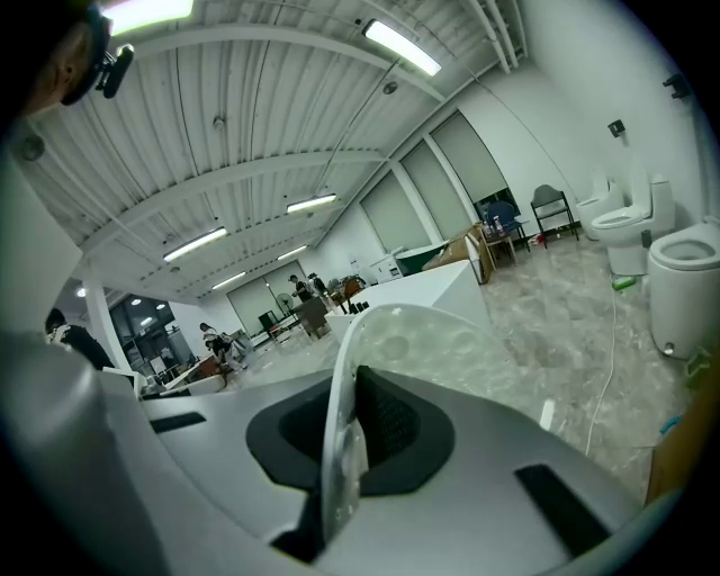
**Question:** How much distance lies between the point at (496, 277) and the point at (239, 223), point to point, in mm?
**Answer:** 4649

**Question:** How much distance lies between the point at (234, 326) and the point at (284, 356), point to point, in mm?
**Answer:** 2904

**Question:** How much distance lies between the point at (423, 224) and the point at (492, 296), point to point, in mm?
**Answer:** 2574

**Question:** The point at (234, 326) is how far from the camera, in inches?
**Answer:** 188.4

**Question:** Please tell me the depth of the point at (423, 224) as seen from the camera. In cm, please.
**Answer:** 361.8

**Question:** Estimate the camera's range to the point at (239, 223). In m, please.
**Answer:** 3.075

